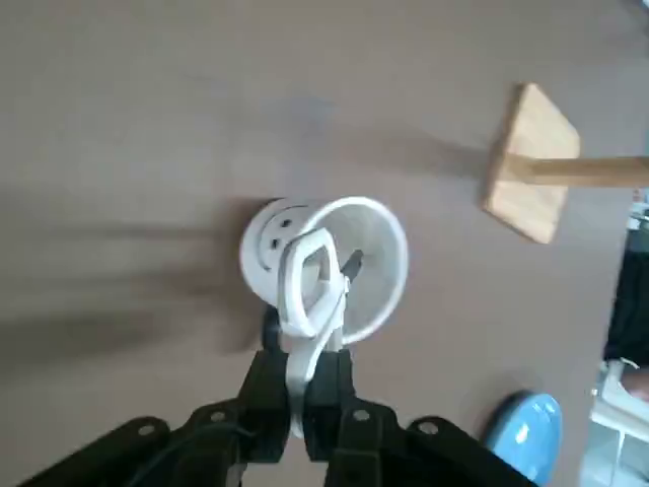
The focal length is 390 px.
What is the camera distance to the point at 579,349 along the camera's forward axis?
669 mm

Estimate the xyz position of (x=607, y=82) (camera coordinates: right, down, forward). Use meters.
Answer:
(0.423, -0.250, 0.587)

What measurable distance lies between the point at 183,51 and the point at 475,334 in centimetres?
43.3

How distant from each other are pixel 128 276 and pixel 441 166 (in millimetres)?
311

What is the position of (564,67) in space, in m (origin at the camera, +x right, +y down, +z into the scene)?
(0.314, -0.239, 0.515)

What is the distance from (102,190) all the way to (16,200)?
0.043 meters

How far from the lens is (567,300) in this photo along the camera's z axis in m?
0.616

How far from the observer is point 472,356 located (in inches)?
19.29

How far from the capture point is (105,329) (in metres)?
0.253

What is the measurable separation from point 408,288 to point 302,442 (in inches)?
7.11

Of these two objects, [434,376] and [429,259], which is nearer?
[429,259]

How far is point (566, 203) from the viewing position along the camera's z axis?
57.2cm

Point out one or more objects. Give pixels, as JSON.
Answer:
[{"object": "scissors", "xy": [292, 289]}]

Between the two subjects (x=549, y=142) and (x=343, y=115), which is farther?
(x=549, y=142)

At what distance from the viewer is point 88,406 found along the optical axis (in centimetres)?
25.3

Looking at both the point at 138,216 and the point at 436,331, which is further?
the point at 436,331

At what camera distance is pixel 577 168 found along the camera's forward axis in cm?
44.3

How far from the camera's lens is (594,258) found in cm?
65.1
